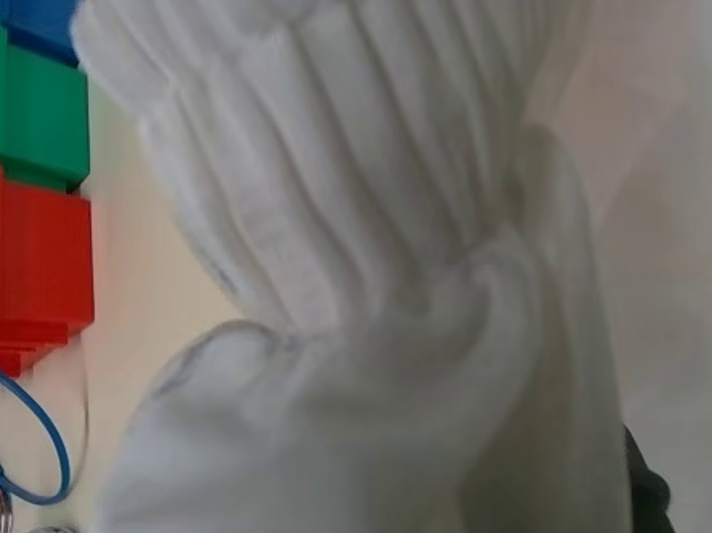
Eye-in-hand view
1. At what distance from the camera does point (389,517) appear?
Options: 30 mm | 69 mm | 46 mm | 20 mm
69 mm
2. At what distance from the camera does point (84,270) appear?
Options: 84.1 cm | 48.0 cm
48.0 cm
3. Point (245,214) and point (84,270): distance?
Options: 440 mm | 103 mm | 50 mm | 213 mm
440 mm
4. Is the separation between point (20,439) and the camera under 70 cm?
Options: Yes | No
Yes
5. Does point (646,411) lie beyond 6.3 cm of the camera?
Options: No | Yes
Yes
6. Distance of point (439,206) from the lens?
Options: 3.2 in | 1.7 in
3.2 in
